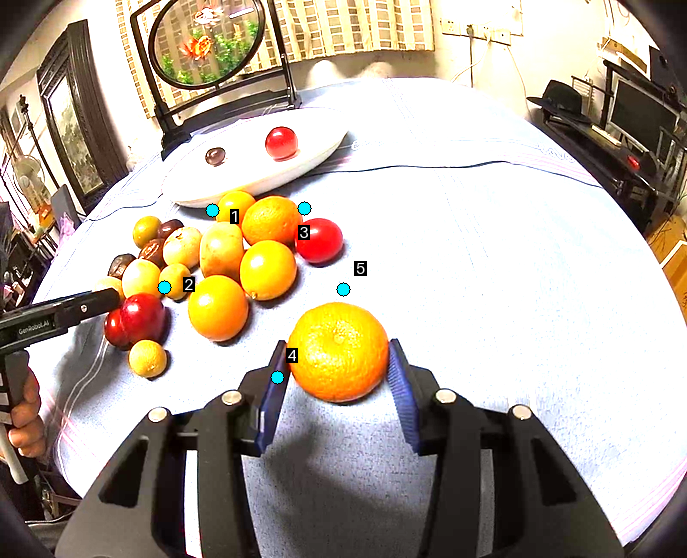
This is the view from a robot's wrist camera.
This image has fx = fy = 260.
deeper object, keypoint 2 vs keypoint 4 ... keypoint 2
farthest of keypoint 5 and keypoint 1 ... keypoint 1
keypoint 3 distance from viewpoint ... 225 mm
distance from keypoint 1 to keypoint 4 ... 230 mm
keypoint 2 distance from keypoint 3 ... 136 mm
